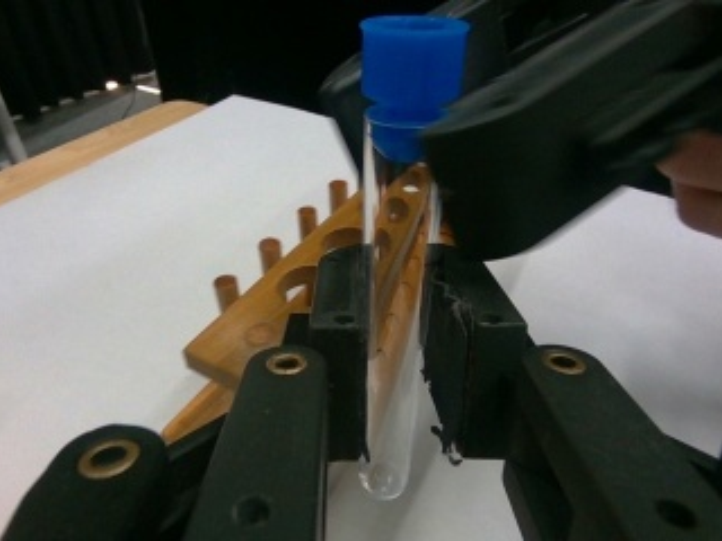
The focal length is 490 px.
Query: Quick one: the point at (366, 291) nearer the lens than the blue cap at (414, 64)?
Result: No.
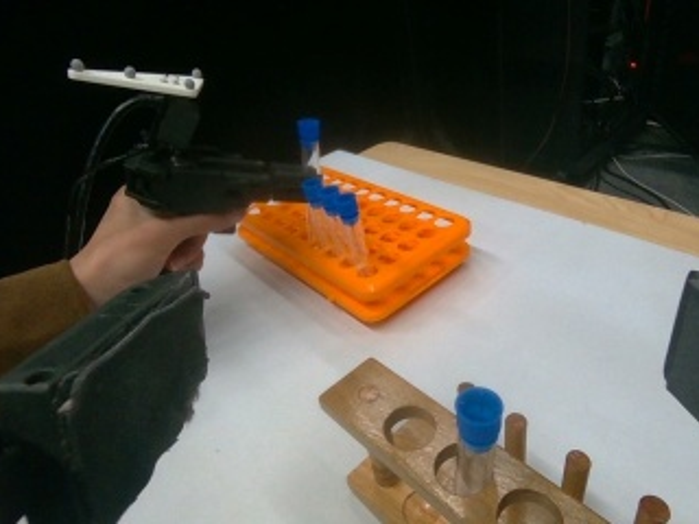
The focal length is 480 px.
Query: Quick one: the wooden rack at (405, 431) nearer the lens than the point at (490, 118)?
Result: Yes.
